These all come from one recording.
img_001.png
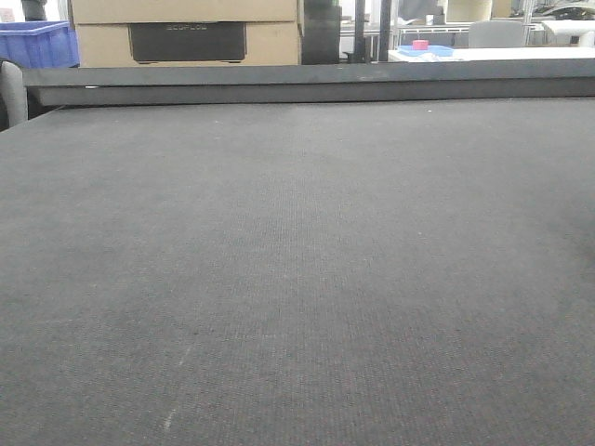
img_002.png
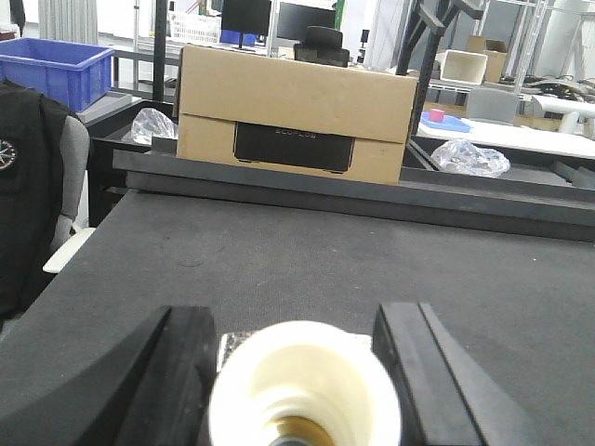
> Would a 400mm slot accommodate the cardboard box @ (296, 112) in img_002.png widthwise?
Yes.
